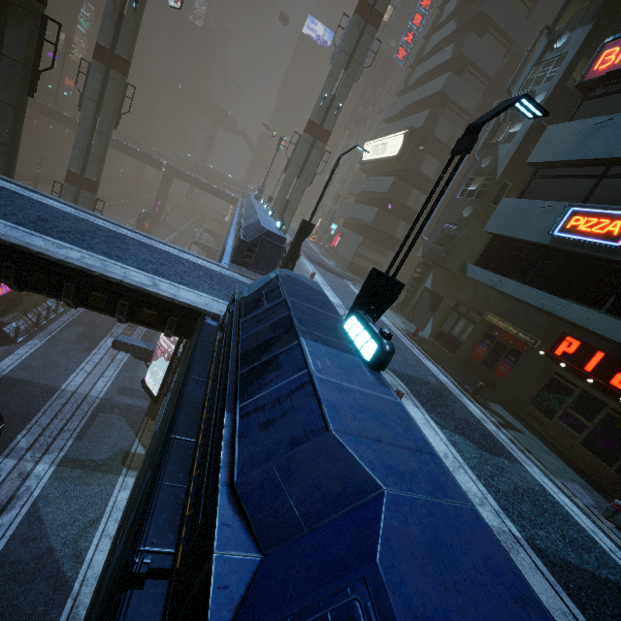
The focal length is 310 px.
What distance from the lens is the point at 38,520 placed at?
12609 mm

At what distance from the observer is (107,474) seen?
606 inches

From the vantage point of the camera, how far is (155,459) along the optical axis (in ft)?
14.9

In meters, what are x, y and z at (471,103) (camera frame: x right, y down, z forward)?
(13.98, -18.03, 27.03)

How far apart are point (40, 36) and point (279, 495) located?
2104 centimetres

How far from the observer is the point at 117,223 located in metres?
11.3

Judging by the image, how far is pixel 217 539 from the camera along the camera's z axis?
2.21 m

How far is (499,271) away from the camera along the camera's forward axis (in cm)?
1248

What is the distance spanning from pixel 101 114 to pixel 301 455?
30401 mm

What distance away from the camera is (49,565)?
11.6m

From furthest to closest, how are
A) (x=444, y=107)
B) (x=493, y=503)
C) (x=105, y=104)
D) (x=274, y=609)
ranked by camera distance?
1. (x=444, y=107)
2. (x=105, y=104)
3. (x=493, y=503)
4. (x=274, y=609)

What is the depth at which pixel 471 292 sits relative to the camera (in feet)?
55.3

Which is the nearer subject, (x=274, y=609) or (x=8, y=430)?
(x=274, y=609)

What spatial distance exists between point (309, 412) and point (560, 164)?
47.0 ft

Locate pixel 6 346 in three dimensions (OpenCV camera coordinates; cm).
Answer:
(-1906, 228, 1945)

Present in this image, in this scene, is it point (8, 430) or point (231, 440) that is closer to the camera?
point (231, 440)

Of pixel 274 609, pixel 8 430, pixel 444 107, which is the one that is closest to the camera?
pixel 274 609

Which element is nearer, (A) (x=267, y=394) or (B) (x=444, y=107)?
(A) (x=267, y=394)

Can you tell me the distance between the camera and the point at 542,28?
16.1 m

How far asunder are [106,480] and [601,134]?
2466 cm

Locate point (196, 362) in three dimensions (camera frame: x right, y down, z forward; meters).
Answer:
(-2.32, 1.05, 6.30)

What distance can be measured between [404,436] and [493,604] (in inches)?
52.0

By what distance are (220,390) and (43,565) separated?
553 inches
